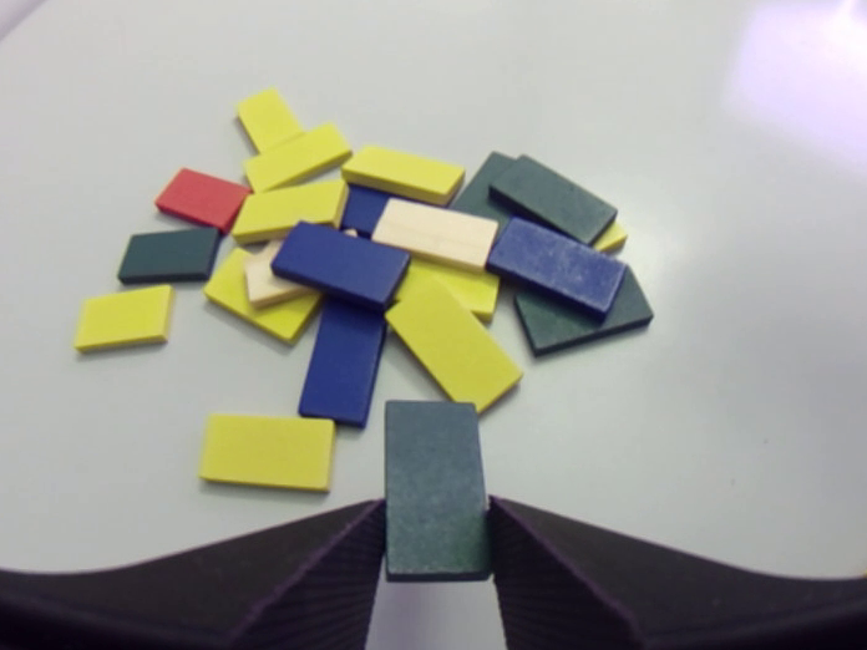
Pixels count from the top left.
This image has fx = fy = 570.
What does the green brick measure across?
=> about 2.3 centimetres
